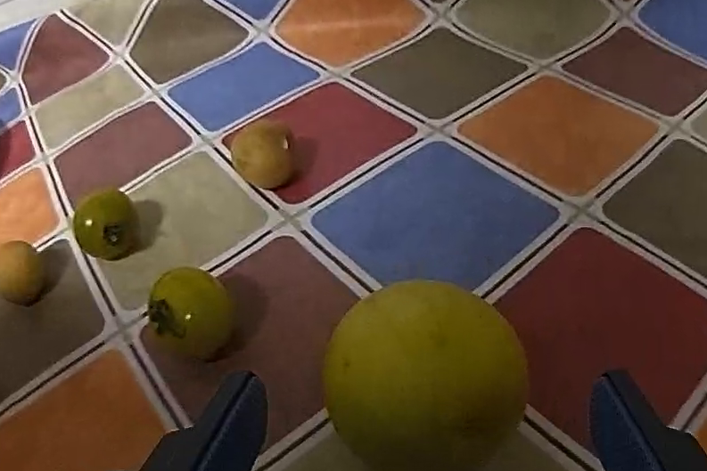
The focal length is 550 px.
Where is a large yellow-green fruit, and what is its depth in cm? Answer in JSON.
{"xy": [424, 345], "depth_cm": 11.3}
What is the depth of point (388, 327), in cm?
11.7
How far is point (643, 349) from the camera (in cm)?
15.8
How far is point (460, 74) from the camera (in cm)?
27.0
